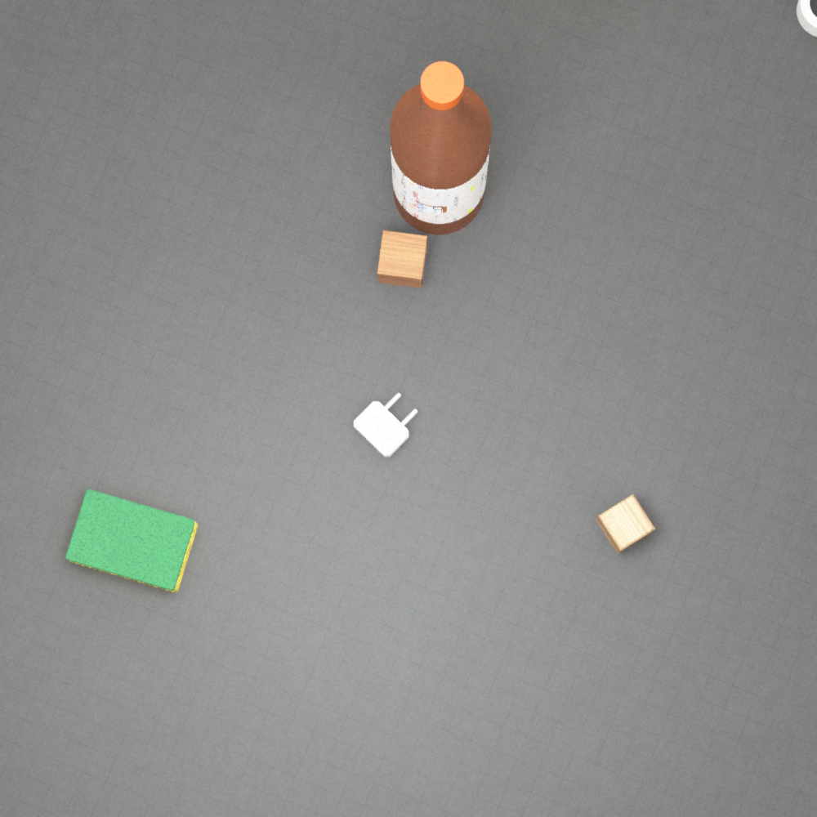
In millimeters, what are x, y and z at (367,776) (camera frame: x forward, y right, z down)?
(1725, -33, 294)

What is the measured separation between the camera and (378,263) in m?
1.750

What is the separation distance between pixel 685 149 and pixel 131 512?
547mm

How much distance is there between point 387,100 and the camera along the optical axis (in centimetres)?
180.7

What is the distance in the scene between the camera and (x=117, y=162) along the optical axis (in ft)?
5.908

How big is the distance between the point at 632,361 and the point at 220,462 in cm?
34.7

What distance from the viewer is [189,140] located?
1803 millimetres

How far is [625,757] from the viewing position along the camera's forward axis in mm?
1726

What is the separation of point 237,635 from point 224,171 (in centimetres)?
38.5

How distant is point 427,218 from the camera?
1738 millimetres

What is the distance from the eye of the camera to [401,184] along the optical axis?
168.3cm

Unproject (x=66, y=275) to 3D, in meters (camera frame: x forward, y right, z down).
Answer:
(1.787, -0.283, -0.110)

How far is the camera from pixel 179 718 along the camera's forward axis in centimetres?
173.2

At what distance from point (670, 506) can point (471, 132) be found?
37.1cm
